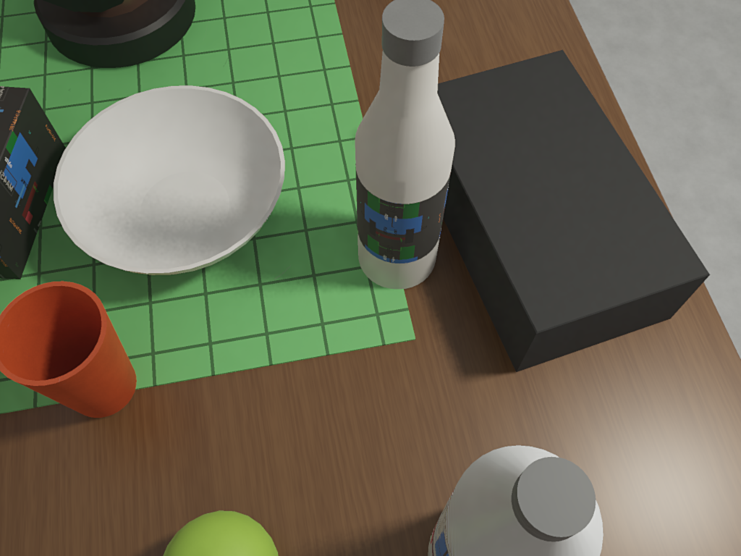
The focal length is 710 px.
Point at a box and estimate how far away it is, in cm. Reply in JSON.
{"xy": [557, 213], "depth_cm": 48.3}
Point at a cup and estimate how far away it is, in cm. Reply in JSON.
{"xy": [61, 344], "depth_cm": 47.1}
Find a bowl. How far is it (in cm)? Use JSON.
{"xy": [169, 179], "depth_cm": 57.5}
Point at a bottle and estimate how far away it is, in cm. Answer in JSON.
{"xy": [521, 510], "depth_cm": 26.9}
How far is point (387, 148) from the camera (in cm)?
39.9
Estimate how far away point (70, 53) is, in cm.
62.7
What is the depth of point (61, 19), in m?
0.616
